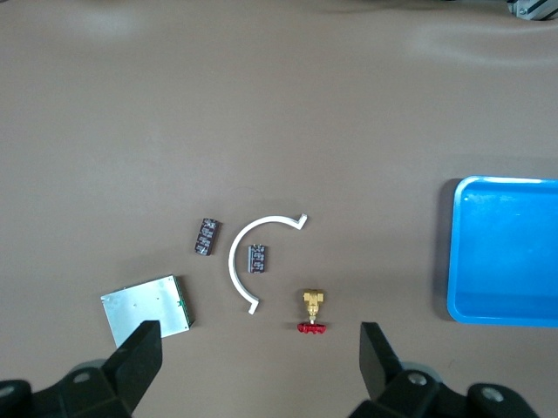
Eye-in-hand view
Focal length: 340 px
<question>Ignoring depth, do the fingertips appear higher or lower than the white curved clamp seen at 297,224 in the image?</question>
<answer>lower</answer>
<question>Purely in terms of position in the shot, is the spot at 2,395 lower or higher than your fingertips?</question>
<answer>lower</answer>
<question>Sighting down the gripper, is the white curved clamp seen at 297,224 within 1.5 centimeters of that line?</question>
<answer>nope</answer>
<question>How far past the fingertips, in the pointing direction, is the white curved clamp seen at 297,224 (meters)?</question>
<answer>about 0.429 meters</answer>
